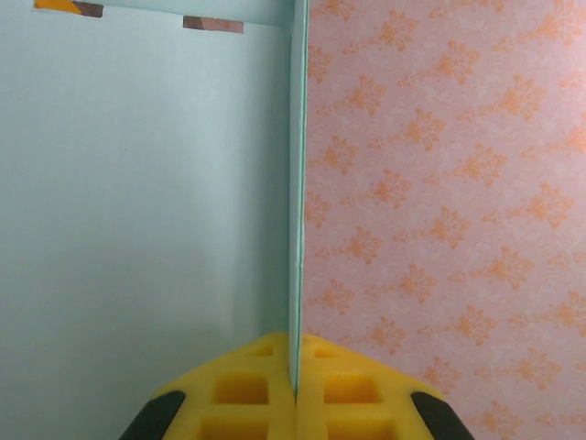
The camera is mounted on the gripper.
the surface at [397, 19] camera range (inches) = 19.6
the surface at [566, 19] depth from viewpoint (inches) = 17.0
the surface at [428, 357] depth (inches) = 21.0
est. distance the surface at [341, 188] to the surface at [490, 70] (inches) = 9.9
